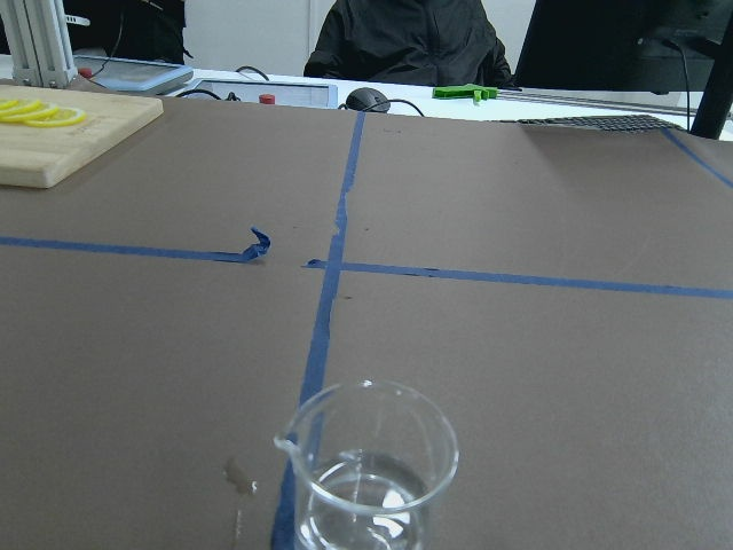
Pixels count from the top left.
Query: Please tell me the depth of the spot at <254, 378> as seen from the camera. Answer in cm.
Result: 26.2 cm.
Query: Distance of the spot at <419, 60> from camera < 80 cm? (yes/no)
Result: No.
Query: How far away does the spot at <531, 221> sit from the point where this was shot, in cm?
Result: 44.6 cm.
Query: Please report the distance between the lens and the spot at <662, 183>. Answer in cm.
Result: 54.7 cm.
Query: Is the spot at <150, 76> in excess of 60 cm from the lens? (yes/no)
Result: Yes.
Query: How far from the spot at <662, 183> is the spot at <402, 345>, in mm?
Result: 404 mm.
